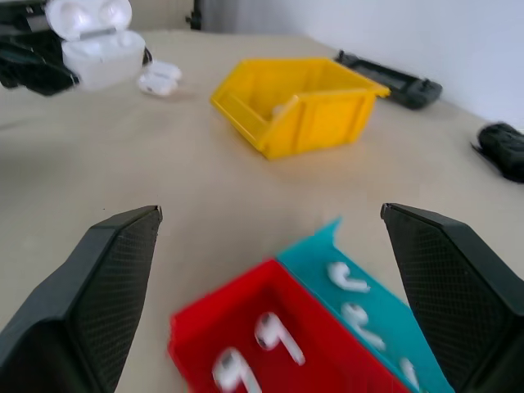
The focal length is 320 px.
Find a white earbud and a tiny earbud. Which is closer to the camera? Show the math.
White earbud: at (270, 332), depth ≈ 18.5 cm
Tiny earbud: at (339, 272), depth ≈ 23.0 cm
Compare the depths: 18.5 < 23.0
Answer: white earbud
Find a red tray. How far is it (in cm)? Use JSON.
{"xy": [219, 322], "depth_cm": 19.7}
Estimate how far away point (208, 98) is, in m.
0.481
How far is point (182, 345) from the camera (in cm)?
18.3
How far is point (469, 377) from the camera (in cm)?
6.3
